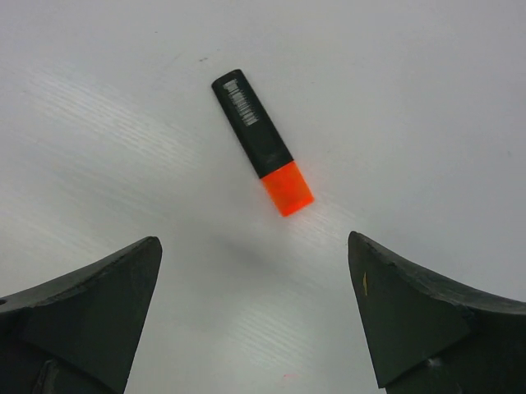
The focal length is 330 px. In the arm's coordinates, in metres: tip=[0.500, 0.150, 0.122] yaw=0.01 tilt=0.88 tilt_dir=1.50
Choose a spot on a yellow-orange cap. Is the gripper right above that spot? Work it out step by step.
Yellow-orange cap: at (285, 185)
Spot straight below the gripper: (246, 226)
Offset right in the picture: about 0.025 m
Offset up in the picture: about 0.030 m
Picture right, in the arm's axes = (cos(yaw), sin(yaw)) = (cos(0.01), sin(0.01)) = (1.000, 0.010)
Picture up, in the arm's axes = (-sin(yaw), cos(yaw)) = (-0.010, 1.000)
Move = offset right * picture right + offset up * picture up = 0.025 * (1.000, 0.010) + 0.030 * (-0.010, 1.000) = (0.025, 0.030) m
Goal = tip + move = (0.500, 0.150) + (0.025, 0.030) = (0.525, 0.180) m
Length of the move = sqrt(0.025^2 + 0.030^2) = 0.039 m
Lined up (within 0.02 m)? 0.039 >= 0.02, so no
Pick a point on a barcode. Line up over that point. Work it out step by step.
Barcode: at (236, 94)
Spot straight below the gripper: (246, 226)
Offset right in the picture: about -0.007 m
Offset up in the picture: about 0.091 m
Picture right, in the arm's axes = (cos(yaw), sin(yaw)) = (cos(0.01), sin(0.01)) = (1.000, 0.010)
Picture up, in the arm's axes = (-sin(yaw), cos(yaw)) = (-0.010, 1.000)
Move = offset right * picture right + offset up * picture up = -0.007 * (1.000, 0.010) + 0.091 * (-0.010, 1.000) = (-0.008, 0.091) m
Goal = tip + move = (0.500, 0.150) + (-0.008, 0.091) = (0.492, 0.241) m
Length of the move = sqrt((-0.008)^2 + 0.091^2) = 0.091 m
Already lined up (within 0.02 m)? 0.091 >= 0.02, so no
